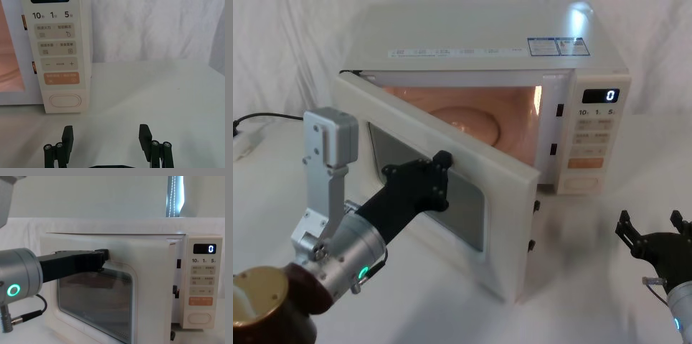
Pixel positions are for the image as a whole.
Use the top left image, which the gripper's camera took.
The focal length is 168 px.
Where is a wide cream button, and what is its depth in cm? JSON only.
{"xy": [65, 101], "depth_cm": 30.1}
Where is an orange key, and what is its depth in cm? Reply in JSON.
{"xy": [61, 78], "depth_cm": 27.8}
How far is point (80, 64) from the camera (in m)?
0.27
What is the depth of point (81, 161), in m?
0.24
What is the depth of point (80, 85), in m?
0.28
